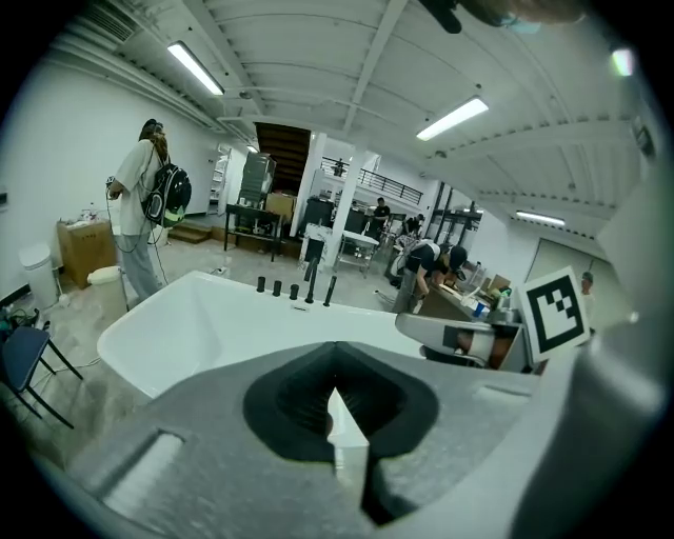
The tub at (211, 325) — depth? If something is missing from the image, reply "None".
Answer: 0.84 metres
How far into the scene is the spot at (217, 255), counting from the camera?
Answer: 2.39 metres
